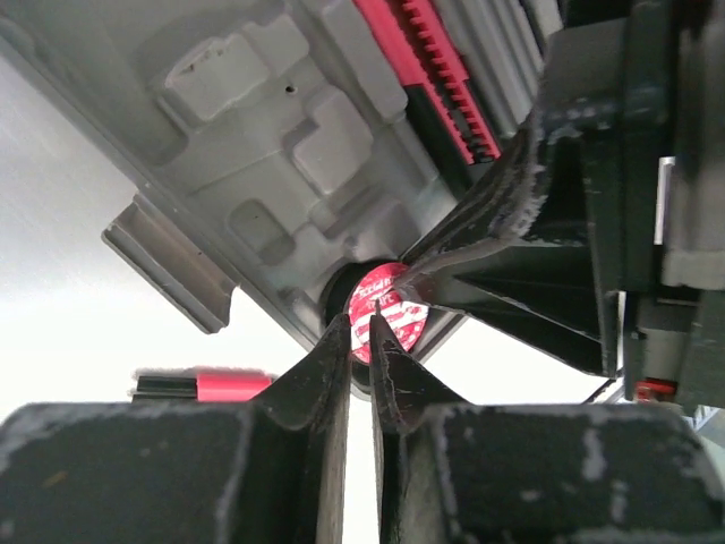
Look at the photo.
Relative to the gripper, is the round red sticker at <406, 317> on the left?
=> no
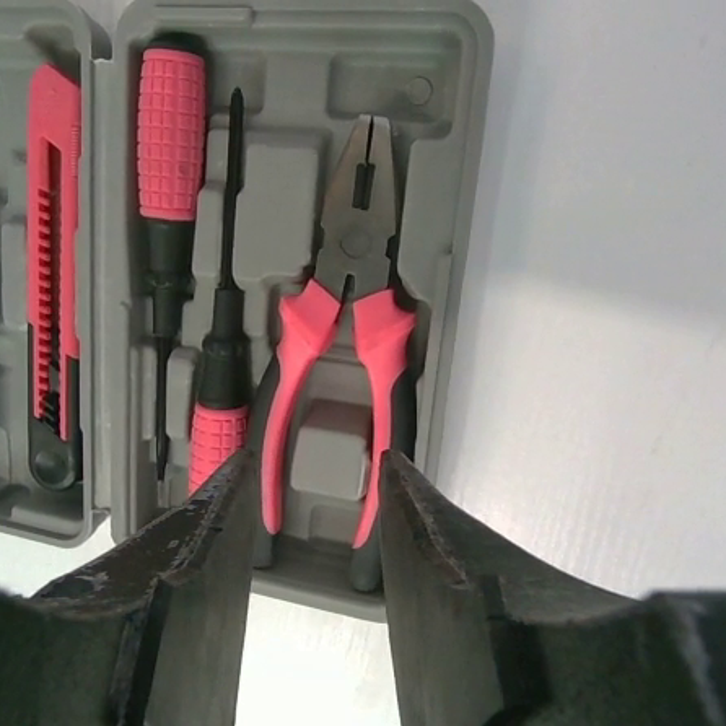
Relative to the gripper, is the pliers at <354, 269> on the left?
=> no
